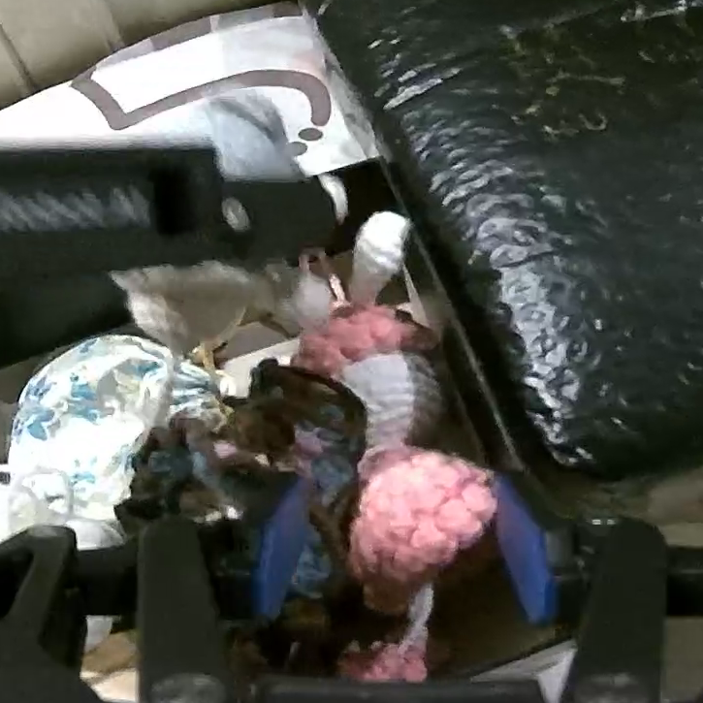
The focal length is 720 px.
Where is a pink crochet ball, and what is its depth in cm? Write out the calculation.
Location: (426, 505)
Opposite edges: (411, 593), (433, 451)
Size in the image = sqrt((433 - 411)^2 + (593 - 451)^2) = 144 px
True size: about 4.1 cm
Distance from the camera = focal length * true size / size in the image = 720 * 4.1 / 144 = 20.5 cm
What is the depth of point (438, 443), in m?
0.230
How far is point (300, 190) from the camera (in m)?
0.163
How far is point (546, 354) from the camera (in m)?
0.202
